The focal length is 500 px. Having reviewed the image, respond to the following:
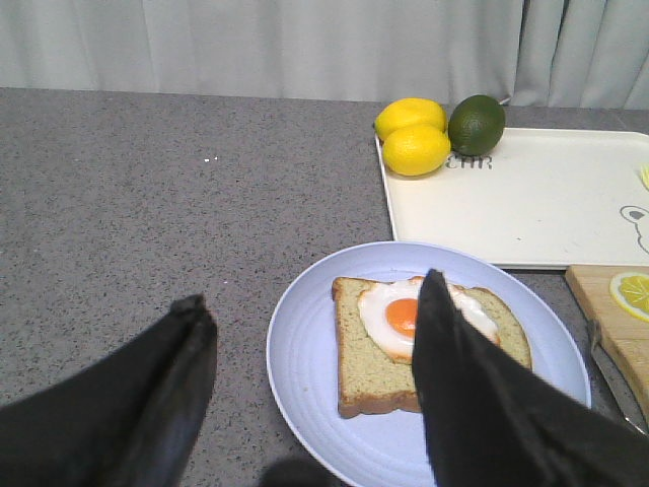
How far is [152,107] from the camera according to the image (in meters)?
0.701

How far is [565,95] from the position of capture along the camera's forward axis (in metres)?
0.753

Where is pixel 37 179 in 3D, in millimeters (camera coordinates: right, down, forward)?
(-319, -46, 555)

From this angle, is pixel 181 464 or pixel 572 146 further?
pixel 572 146

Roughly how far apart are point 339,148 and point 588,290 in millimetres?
329

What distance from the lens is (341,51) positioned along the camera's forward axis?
701 mm

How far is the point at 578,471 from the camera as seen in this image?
6.2 cm

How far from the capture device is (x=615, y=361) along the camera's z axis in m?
0.384

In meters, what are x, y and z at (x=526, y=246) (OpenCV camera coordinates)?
(0.199, 0.025, 0.495)

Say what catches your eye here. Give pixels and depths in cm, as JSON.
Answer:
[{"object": "sandwich", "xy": [365, 346], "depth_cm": 36.2}, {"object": "plate", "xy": [305, 346], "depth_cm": 37.8}]

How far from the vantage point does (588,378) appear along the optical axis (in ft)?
1.116

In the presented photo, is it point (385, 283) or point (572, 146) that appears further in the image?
point (572, 146)

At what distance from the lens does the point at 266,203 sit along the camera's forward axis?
538mm

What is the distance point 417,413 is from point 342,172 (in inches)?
12.31

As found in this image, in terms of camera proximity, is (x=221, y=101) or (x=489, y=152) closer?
(x=489, y=152)

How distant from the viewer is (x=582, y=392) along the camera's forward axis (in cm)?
33.6

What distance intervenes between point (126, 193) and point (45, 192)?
0.276ft

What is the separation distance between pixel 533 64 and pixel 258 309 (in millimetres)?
548
